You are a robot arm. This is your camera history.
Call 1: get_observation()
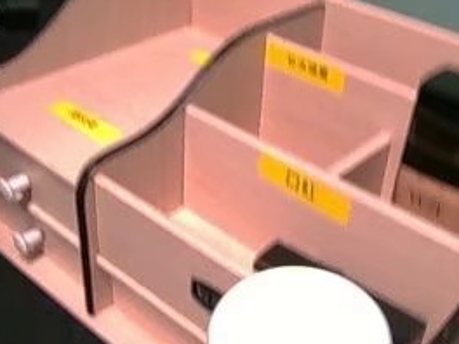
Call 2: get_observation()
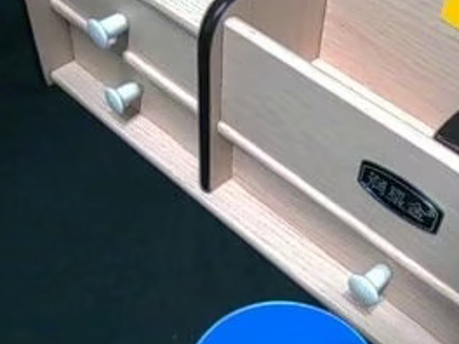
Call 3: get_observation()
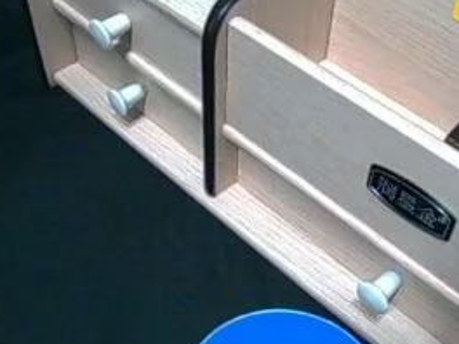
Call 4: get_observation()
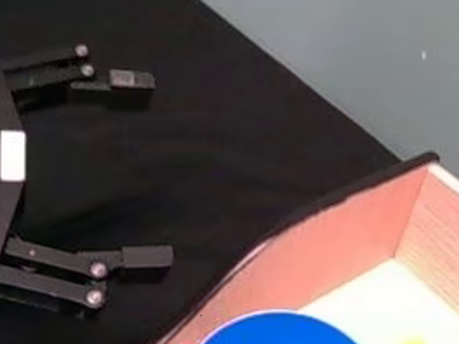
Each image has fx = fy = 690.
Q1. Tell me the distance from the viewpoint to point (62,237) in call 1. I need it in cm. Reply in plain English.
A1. Roughly 34.7 cm from the viewpoint.

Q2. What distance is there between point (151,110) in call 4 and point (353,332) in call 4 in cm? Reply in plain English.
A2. Roughly 29.4 cm.

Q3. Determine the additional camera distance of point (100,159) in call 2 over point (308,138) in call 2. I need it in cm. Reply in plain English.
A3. Close to 8.1 cm.

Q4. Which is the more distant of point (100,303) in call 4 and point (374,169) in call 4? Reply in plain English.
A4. It would be point (374,169) in call 4.

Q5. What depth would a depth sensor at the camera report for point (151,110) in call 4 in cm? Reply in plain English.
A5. I'd estimate 51.9 cm.

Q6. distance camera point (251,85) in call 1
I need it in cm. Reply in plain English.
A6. Depth: 36.5 cm.

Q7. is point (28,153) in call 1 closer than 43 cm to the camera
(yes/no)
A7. Yes

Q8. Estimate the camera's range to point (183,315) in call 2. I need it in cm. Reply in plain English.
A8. It's roughly 25.3 cm from the lens.

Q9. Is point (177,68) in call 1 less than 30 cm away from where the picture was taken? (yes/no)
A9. No

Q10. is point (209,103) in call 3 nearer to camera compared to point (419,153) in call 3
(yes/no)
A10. No

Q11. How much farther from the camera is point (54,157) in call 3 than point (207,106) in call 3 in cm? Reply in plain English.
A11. Around 5.6 cm deeper.

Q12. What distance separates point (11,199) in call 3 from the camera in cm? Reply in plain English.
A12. Around 28.4 cm.

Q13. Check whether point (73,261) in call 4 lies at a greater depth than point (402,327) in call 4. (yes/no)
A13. No

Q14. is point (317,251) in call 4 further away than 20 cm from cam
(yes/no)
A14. Yes

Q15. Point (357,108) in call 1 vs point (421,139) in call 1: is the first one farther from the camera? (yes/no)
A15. Yes

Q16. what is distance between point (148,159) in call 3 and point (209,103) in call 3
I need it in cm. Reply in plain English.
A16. approx 6.5 cm

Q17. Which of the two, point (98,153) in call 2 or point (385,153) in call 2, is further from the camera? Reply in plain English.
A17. That would be point (98,153) in call 2.

